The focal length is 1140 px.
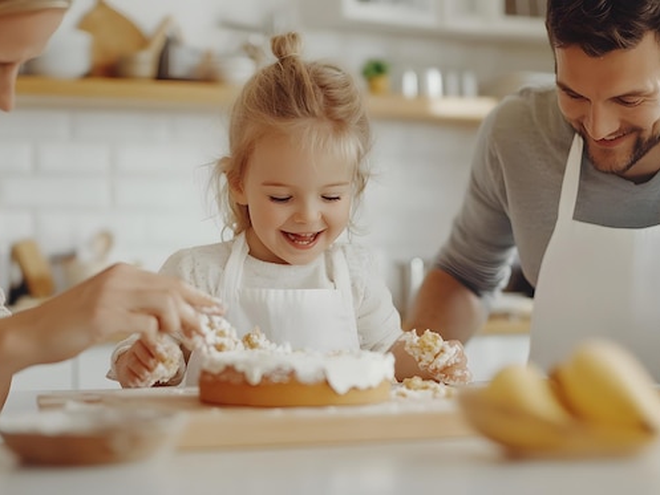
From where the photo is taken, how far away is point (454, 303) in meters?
2.77

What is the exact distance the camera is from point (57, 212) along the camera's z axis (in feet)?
13.5

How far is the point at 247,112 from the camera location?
7.28 feet

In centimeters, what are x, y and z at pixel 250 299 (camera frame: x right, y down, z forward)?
(-15, 9, 210)

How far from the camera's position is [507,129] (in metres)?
2.56

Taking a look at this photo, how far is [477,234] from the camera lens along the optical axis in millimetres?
2722

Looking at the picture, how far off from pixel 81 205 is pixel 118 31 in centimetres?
64

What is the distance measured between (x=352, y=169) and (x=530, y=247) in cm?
54

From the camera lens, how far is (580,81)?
212 centimetres

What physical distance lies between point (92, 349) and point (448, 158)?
1889 mm

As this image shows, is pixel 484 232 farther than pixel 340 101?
Yes

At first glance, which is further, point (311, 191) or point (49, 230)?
point (49, 230)

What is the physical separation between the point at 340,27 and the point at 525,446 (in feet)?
11.4

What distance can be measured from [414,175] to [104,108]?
133cm

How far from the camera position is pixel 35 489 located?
3.40 feet

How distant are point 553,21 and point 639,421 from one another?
46.2 inches

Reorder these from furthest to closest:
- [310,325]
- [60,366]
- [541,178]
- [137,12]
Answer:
[137,12] → [60,366] → [541,178] → [310,325]

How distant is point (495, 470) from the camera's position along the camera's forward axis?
114 centimetres

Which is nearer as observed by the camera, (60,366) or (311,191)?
(311,191)

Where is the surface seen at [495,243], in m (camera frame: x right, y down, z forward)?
(0.39, -0.01, 2.72)

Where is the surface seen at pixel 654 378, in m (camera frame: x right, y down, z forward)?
(0.62, 0.25, 2.20)

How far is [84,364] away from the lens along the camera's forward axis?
3.56 meters

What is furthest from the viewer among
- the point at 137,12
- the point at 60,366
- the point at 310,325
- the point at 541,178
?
the point at 137,12
